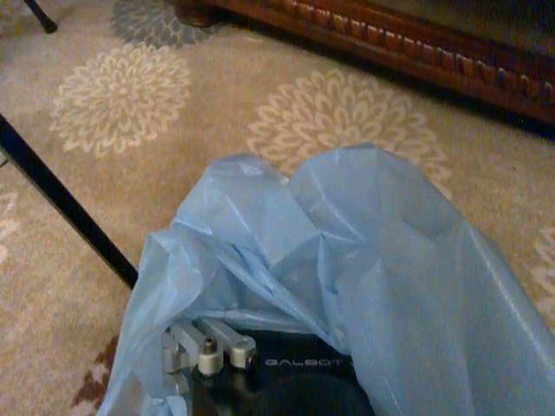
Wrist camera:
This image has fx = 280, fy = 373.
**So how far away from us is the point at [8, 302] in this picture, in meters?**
0.458

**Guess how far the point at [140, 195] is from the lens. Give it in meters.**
0.561

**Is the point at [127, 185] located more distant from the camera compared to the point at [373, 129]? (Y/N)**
N

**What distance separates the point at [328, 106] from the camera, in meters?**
0.696

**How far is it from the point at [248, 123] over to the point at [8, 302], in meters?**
0.504

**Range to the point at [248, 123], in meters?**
0.666

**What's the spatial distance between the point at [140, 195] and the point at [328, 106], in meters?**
0.455

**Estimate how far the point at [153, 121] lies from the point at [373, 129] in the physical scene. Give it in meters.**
0.518

